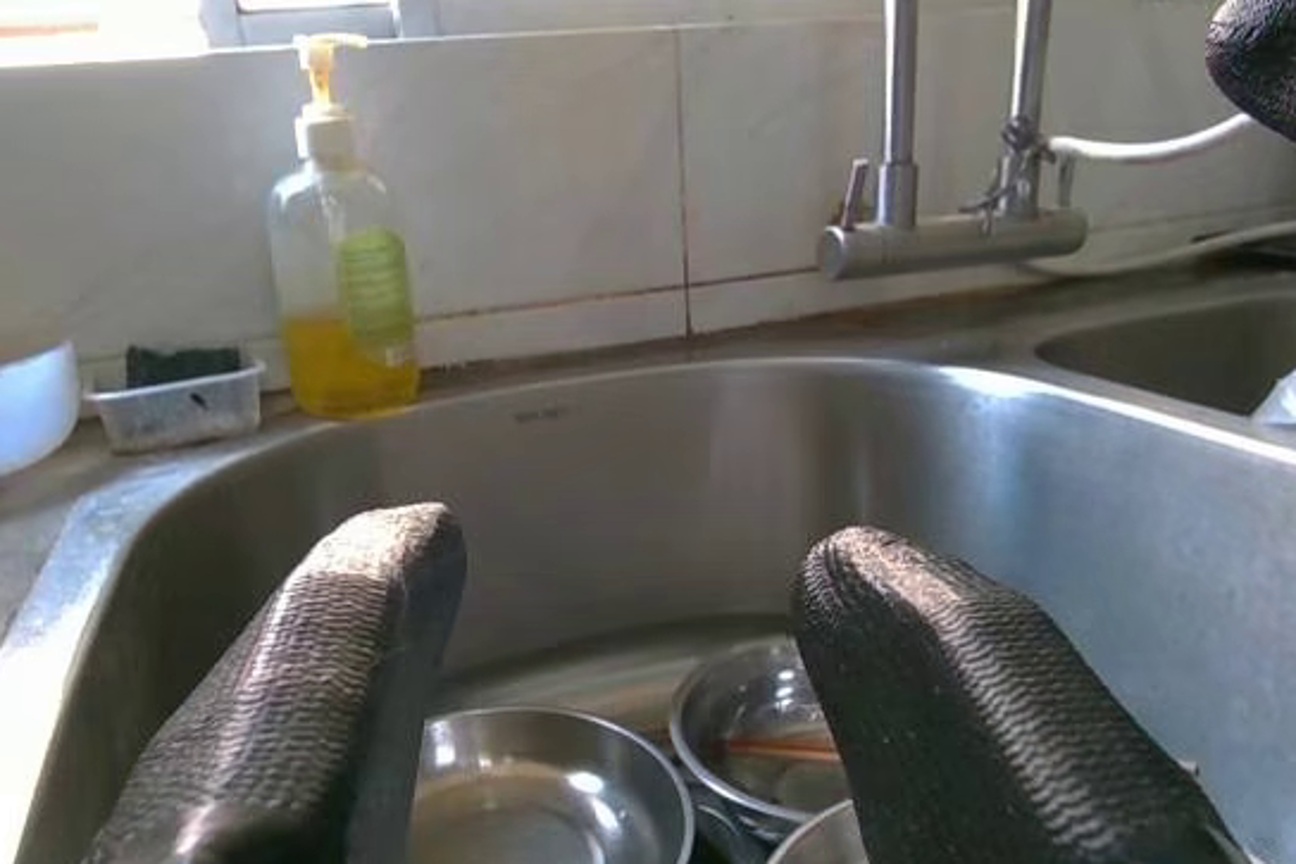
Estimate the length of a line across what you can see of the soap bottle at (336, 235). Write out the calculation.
True span ~ 18.7 cm
Edge pixels: (309, 39), (361, 414)
Span in pixels = sqrt((361 - 309)**2 + (414 - 39)**2) = 379 px
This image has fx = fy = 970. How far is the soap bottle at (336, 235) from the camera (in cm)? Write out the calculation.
Depth = focal length * true span / span in pixels = 970 * 18.7 / 379 = 47.9 cm
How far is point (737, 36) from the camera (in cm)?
58.5
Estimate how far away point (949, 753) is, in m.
0.070
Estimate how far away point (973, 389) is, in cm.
50.6
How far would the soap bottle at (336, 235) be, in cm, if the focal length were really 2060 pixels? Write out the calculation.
Depth = focal length * true span / span in pixels = 2060 * 18.7 / 379 = 101.6 cm
